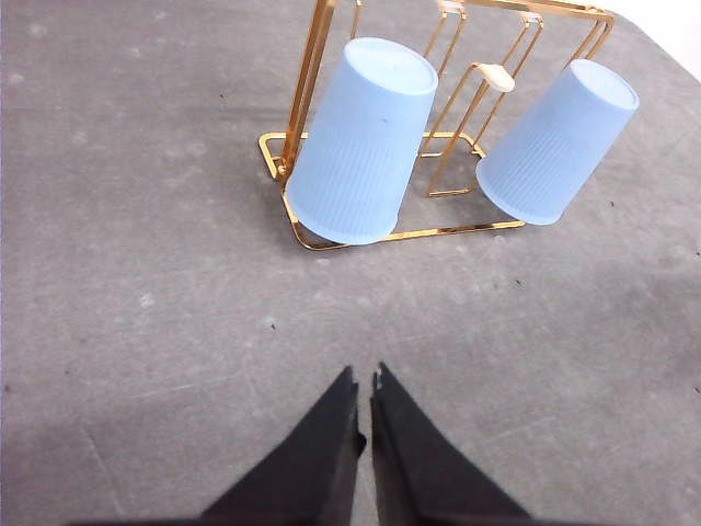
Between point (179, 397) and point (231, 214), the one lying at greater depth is point (231, 214).
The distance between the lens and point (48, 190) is 34.5 centimetres.
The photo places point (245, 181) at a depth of 40.6 centimetres.
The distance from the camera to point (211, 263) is 34.8 centimetres.
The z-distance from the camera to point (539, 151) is 37.8 centimetres.
